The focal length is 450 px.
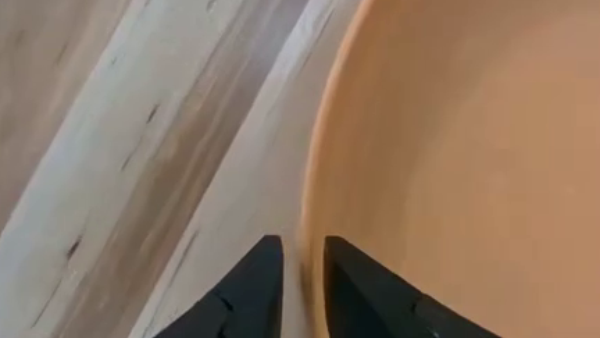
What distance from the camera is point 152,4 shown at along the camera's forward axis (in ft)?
0.416

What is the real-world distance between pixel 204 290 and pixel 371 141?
6.5 centimetres

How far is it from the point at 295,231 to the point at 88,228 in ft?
0.198

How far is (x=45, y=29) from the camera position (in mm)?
119

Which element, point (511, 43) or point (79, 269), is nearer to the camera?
point (79, 269)

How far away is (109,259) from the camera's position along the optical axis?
12.4 cm

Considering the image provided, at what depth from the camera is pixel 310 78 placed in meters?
0.140

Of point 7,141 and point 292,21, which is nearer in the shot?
point 7,141

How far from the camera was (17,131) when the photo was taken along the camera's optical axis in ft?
0.384

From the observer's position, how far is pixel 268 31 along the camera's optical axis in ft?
0.446

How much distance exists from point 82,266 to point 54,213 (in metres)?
0.017

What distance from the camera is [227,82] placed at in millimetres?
133

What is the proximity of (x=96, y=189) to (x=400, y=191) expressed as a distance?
0.087 metres

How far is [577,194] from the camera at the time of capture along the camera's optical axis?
14.9 centimetres

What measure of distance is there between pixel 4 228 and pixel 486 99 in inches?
5.70

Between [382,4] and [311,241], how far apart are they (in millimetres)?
65

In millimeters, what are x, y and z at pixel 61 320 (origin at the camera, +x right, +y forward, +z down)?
(-67, 120, 42)

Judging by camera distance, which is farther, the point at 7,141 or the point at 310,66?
the point at 310,66

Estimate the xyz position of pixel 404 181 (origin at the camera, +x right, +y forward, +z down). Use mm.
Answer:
(30, 135, 4)

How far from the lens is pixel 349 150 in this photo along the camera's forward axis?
0.124m

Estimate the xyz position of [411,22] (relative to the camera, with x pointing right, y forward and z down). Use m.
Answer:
(0.031, 0.128, -0.040)
